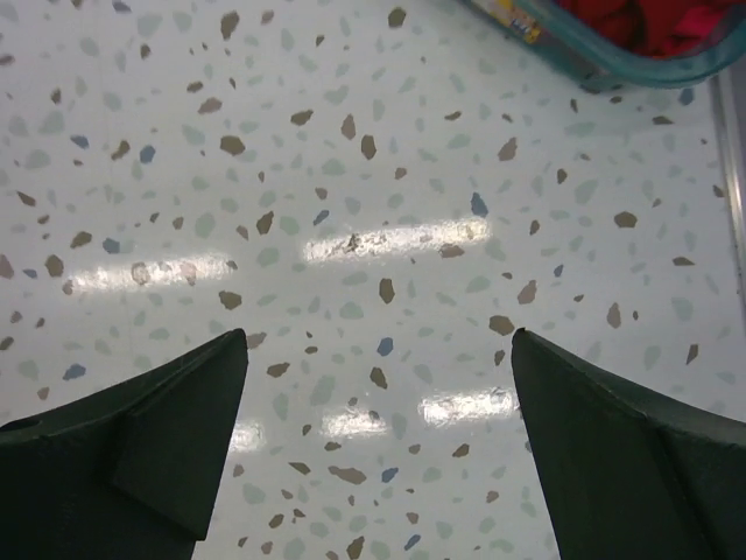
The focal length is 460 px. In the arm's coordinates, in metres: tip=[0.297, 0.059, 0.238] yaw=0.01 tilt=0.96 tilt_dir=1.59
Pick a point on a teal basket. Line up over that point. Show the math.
Teal basket: at (568, 43)
Spot straight below the gripper: (382, 332)
Gap right in the picture ≈ 0.125 m
Gap up in the picture ≈ 0.195 m
Picture right, in the arm's axes = (cos(yaw), sin(yaw)) = (cos(0.01), sin(0.01)) = (1.000, 0.010)
Picture up, in the arm's axes = (-sin(yaw), cos(yaw)) = (-0.010, 1.000)
Move = gap right × picture right + gap up × picture up = 0.125 × (1.000, 0.010) + 0.195 × (-0.010, 1.000) = (0.123, 0.196) m
Goal = tip + move = (0.297, 0.059) + (0.123, 0.196) = (0.420, 0.255) m
Distance to move = √(0.123² + 0.196²) = 0.231 m
Lined up to begin with (within 0.02 m)? 0.231 ≥ 0.02, so no
